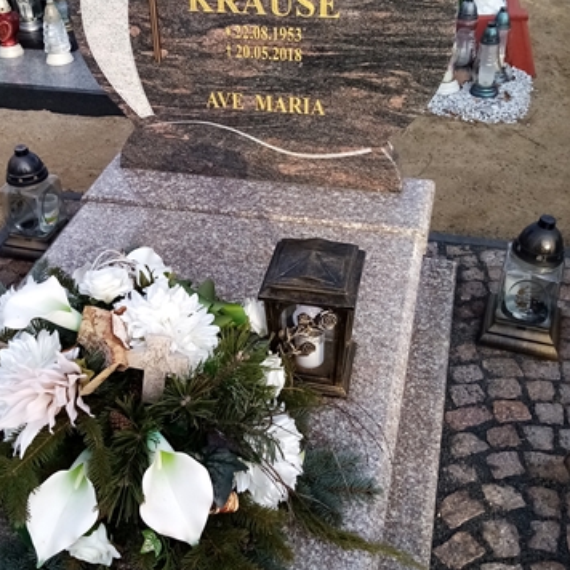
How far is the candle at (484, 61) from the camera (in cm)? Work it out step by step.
Edge pixels: (494, 23), (480, 98)
Physical size ~ 27.5 cm
Size in the image = sqrt((494 - 480)**2 + (98 - 23)**2) = 76 px
Focal length ~ 770 px
Distance from the camera = focal length * physical size / size in the image = 770 * 27.5 / 76 = 278.6 cm
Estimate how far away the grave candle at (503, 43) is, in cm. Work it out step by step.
Edge pixels: (503, 7), (502, 83)
Physical size ~ 28.2 cm
Size in the image = sqrt((503 - 502)**2 + (83 - 7)**2) = 76 px
Distance from the camera = focal length * physical size / size in the image = 770 * 28.2 / 76 = 285.7 cm
